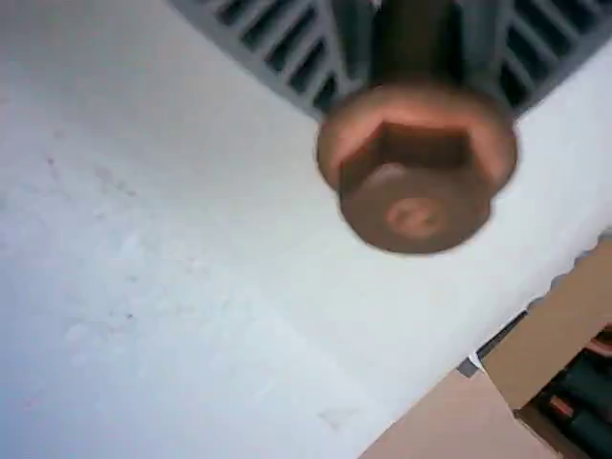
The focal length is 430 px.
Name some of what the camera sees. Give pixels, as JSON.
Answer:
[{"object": "copper-coloured bolt", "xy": [416, 167]}]

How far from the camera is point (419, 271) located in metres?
0.342
